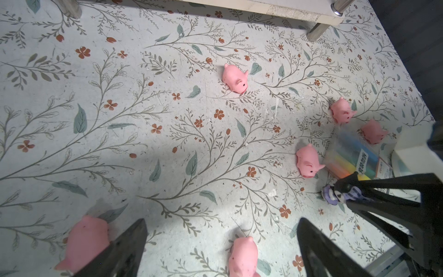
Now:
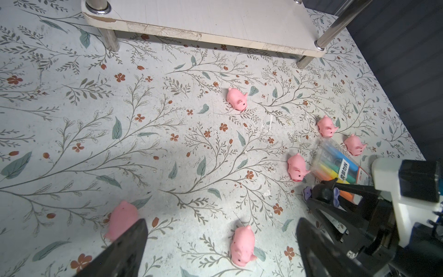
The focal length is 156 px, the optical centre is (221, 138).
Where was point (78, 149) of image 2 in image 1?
[26, 148]
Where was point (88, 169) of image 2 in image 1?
[41, 174]
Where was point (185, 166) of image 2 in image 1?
[171, 165]
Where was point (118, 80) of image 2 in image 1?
[81, 56]
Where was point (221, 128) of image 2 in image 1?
[216, 115]
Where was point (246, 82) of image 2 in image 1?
[247, 57]
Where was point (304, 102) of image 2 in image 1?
[316, 82]
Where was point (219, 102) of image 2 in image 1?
[214, 83]
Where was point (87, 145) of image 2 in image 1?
[39, 143]
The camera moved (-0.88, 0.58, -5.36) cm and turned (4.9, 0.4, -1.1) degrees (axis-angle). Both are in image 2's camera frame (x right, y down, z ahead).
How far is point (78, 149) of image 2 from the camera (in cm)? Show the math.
Same point in image 1: (26, 148)
Lens distortion: small
Corrected for the turn = (26, 148) rotated by (-4.9, -0.4, 1.1) degrees = (21, 158)
Parallax in x = 21 - 78 = -57 px
Pixels from centre = 21 - 221 = -200 px
Depth = (focal length * move right - pixels from centre * move ahead) / parallax = (156 * (-0.88) - (-200) * (-5.36)) / (-57) = (-137.28 - 1072) / (-57) = -1209.28 / (-57) = 21.2 cm
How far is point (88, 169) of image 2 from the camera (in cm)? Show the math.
Same point in image 1: (41, 174)
Lens distortion: small
Corrected for the turn = (41, 174) rotated by (-4.9, -0.4, 1.1) degrees = (33, 185)
Parallax in x = 33 - 88 = -55 px
Pixels from centre = 33 - 221 = -188 px
Depth = (focal length * move right - pixels from centre * move ahead) / parallax = (156 * (-0.88) - (-188) * (-5.36)) / (-55) = (-137.28 - 1007.68) / (-55) = -1144.96 / (-55) = 20.8 cm
